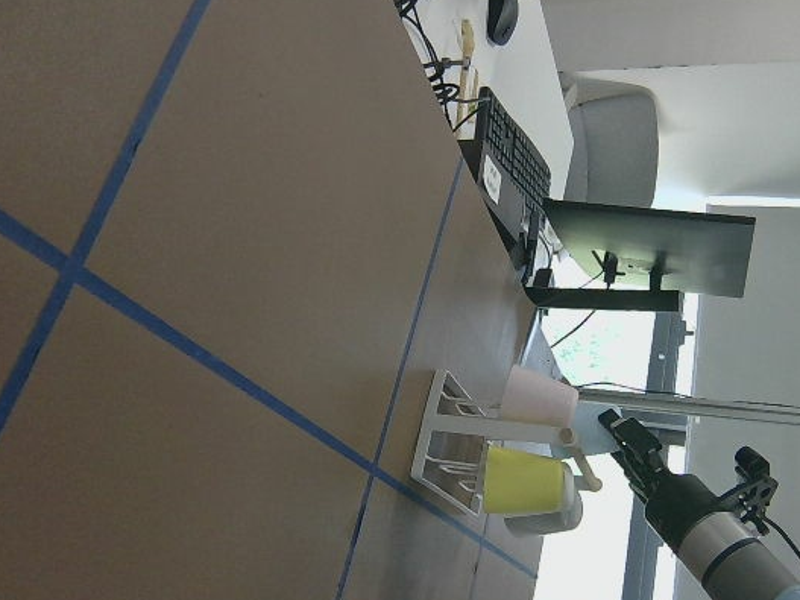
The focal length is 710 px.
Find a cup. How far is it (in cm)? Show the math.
Position in the image: (533, 398)
Endpoints: (504, 390), (574, 408)
Span in the image = sqrt((574 - 504)^2 + (408 - 390)^2) = 72 px
Physical span ≈ 8.3 cm
Distance = focal length * physical span / span in the image = 710 * 8.3 / 72 = 81.8 cm
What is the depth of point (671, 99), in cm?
241.2
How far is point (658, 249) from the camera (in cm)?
118.8
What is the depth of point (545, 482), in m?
0.759
